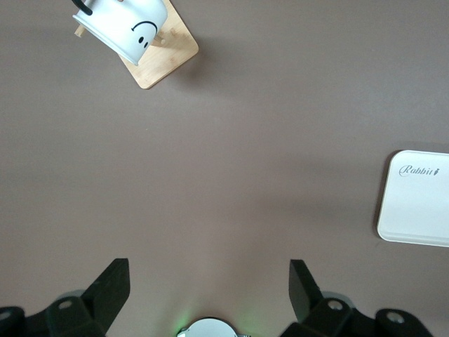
(1) Report fingertip-to-cup seen at <127, 24> range. In mm, please.
Solution: 320 mm
